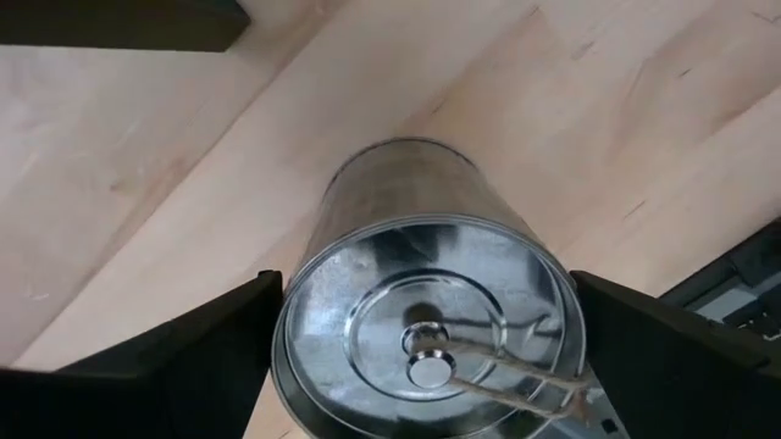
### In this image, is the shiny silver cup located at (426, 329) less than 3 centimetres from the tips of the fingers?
Yes

